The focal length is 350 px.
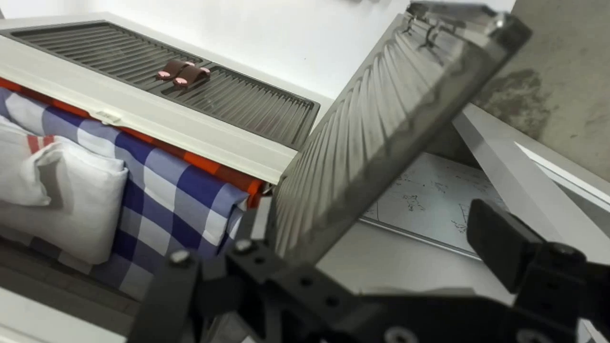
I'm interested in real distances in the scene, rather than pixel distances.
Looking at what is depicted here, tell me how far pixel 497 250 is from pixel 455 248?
899mm

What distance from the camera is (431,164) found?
1427 mm

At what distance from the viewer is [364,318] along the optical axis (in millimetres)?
78

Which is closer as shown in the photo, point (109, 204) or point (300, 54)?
point (109, 204)

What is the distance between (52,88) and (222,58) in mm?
311

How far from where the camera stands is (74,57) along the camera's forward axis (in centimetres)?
42.7

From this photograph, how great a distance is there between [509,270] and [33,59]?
48.0 centimetres

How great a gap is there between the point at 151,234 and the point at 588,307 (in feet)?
1.38

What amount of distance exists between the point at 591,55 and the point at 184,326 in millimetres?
1647

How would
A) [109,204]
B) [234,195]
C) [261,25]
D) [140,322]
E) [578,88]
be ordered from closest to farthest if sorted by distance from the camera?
[140,322]
[234,195]
[109,204]
[261,25]
[578,88]

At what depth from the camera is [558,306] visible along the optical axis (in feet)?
0.28

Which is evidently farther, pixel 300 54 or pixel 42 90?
pixel 300 54

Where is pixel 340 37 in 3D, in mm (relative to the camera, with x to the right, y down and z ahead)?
(59, -225, 584)

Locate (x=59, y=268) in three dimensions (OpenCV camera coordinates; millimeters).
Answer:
(-331, 130, 471)

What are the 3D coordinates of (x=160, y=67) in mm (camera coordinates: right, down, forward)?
(-207, -150, 500)

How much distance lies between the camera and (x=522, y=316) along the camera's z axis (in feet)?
0.26

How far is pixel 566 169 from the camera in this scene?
1.24m

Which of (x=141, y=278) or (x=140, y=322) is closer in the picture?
(x=140, y=322)

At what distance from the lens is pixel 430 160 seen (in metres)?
1.46

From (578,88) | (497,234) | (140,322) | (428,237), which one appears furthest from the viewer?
(578,88)

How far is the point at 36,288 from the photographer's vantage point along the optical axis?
0.45 metres

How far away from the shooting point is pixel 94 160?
38.3cm

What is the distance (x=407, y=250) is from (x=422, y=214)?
0.626ft
